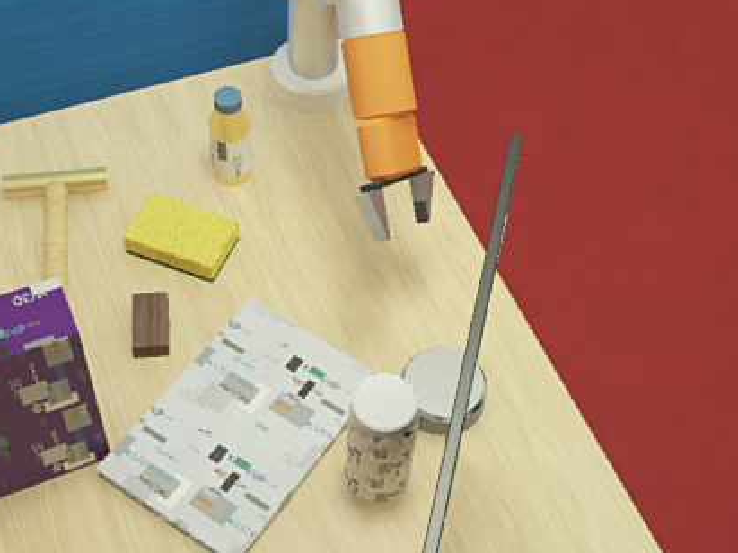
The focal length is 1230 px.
<question>How far are point (203, 422) and the block near (149, 325) from each other? Report lengths in mm. Reply in plain English.</question>
<answer>Just about 122 mm.</answer>
<question>Between the jar near (381, 437) and the block near (149, 325), what's closest to the camera? Reply in plain English.</question>
<answer>That would be the jar.</answer>
<question>How far does the bottle near (230, 139) lie from the point of view of this shot? Report lengths in mm. Reply in plain English.</question>
<answer>Roughly 1309 mm.</answer>
<question>how far away is point (196, 128) from the camera in this shot
Report lengths in mm. Reply in plain English.</question>
<answer>1422 mm from the camera.</answer>
<question>If you measured straight from the jar near (381, 437) to the can near (439, 388) with a ruler, what would you get? Report lengths in mm. Reply in plain English.</question>
<answer>Estimated: 150 mm.</answer>
<question>What depth would a depth sensor at the camera report for point (521, 275)? Report lengths in mm. Reply in plain English.</question>
<answer>2202 mm, roughly.</answer>
<question>Not the pixel distance, the real one: how far is the bottle near (230, 139) from point (521, 275)? Report lengths in mm. Reply in plain English.</question>
<answer>approx 998 mm</answer>
<question>What distance is there between point (78, 433) and point (196, 128)? Report lengths in mm. Reply in plain English.</question>
<answer>~444 mm</answer>
